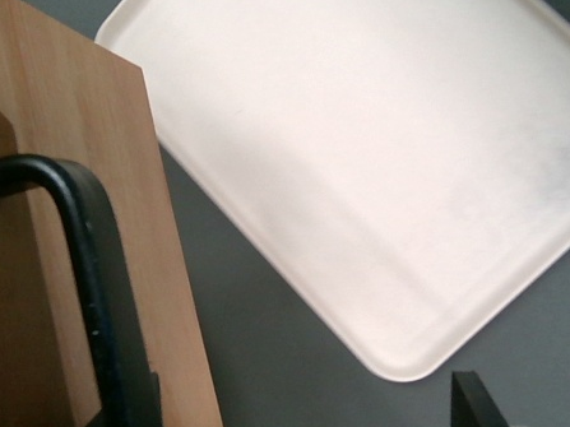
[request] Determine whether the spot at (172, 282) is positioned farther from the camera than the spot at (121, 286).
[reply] yes
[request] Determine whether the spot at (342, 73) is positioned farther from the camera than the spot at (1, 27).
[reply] yes
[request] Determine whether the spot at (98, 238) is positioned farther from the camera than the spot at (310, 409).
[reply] no
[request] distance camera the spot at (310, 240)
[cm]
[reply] 38.1
